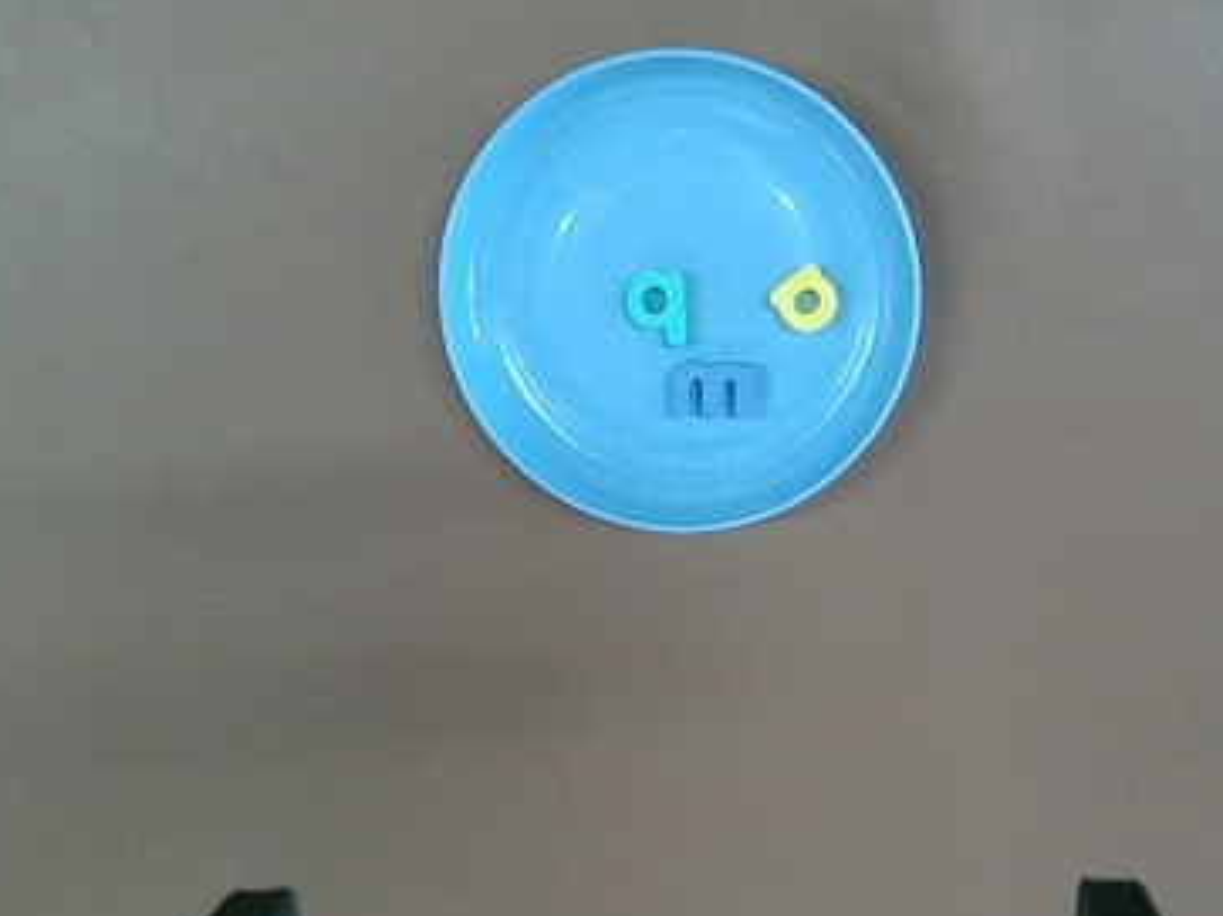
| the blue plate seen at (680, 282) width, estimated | 20 centimeters. |
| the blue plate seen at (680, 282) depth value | 55 centimeters. |
